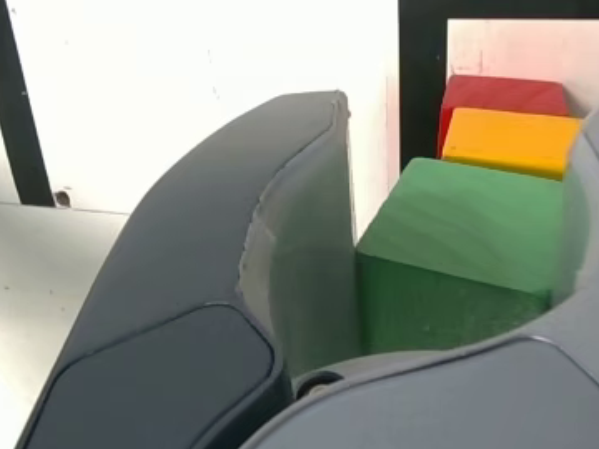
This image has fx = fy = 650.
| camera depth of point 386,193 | 0.269 metres. |
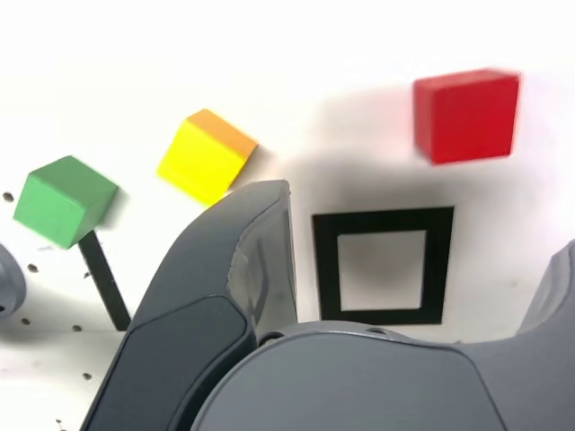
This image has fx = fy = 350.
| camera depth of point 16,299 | 0.306 metres. |
